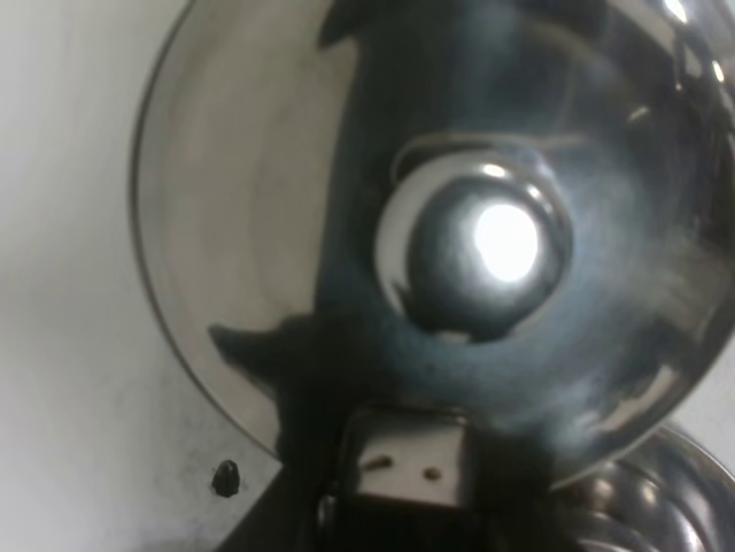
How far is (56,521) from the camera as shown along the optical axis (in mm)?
199

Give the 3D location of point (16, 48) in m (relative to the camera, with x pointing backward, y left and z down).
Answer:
(-0.195, 0.099, -0.064)

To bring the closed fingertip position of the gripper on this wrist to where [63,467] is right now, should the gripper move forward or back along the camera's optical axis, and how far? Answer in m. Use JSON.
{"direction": "forward", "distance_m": 0.075}

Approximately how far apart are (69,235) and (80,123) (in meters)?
0.031

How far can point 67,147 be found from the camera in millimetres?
193

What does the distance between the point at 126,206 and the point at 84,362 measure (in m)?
0.045

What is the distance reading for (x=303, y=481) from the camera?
98 millimetres

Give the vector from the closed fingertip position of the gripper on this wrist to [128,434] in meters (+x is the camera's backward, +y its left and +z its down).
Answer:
(-0.069, 0.071, 0.012)

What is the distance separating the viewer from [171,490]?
0.190m

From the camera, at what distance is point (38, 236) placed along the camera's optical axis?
0.196 m

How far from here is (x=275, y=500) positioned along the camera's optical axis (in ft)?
0.304

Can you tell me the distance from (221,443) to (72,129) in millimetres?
95

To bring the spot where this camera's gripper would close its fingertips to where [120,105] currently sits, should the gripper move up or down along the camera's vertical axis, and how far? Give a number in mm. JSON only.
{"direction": "up", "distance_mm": 77}

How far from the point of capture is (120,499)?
194 mm

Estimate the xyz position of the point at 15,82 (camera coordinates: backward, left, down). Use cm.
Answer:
(-19.6, 10.0, -5.5)

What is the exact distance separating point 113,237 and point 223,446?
6.4 centimetres

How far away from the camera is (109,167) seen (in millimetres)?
190

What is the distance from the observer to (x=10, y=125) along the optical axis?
0.197 m

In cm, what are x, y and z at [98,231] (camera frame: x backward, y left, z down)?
(-19.1, 7.5, -1.3)

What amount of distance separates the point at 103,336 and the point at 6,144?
2.40 inches

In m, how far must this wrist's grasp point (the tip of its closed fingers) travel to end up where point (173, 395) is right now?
0.087
